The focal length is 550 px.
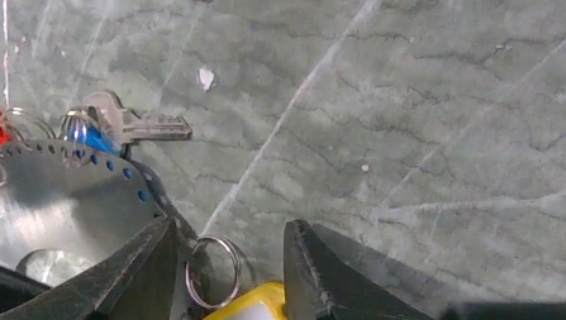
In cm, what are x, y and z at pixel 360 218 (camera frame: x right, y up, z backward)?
(1.9, -1.5, -14.0)

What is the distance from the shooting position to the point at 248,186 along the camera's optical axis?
16.1 centimetres

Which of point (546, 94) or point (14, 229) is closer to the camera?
point (546, 94)

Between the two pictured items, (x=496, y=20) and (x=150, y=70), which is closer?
(x=496, y=20)

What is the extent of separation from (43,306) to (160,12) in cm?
10.6

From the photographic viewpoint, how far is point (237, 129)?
0.158 m

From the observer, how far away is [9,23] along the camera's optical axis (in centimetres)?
22.2

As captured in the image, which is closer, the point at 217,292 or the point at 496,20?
the point at 496,20

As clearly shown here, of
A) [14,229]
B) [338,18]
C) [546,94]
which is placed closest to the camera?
[546,94]

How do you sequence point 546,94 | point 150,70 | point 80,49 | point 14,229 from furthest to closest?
1. point 14,229
2. point 80,49
3. point 150,70
4. point 546,94

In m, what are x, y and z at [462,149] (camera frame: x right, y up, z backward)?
(0.038, 0.002, -0.120)

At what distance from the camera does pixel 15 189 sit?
0.814 ft

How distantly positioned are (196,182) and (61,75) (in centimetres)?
7.8

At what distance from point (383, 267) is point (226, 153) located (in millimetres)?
56

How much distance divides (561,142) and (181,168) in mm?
111

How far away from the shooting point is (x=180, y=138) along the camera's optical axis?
6.86 inches

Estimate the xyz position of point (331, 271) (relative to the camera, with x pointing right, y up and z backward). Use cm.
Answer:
(0.9, -2.1, -10.2)

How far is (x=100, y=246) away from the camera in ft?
0.715

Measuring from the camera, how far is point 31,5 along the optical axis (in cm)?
20.9

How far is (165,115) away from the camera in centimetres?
17.6

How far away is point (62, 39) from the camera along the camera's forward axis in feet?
0.661

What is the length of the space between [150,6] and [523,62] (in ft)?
0.359

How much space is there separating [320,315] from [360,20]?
0.237 ft
